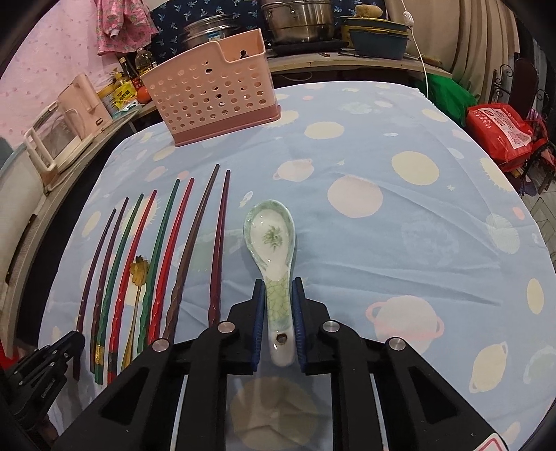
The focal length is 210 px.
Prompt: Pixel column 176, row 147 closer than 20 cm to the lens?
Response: No

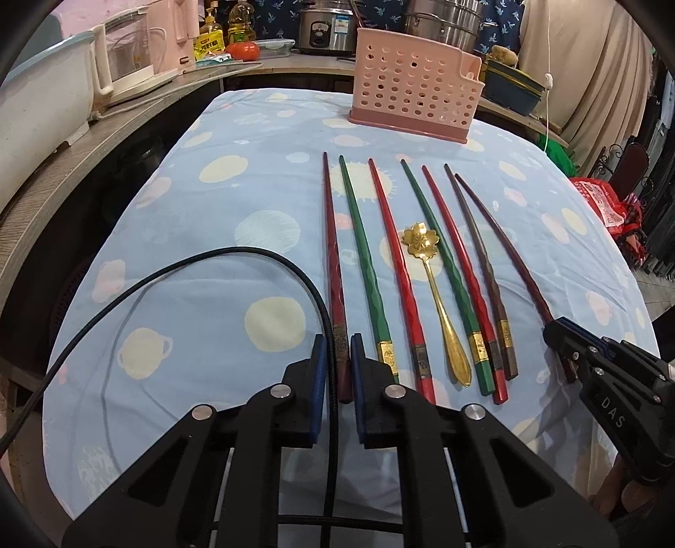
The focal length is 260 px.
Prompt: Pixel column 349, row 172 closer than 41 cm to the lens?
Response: Yes

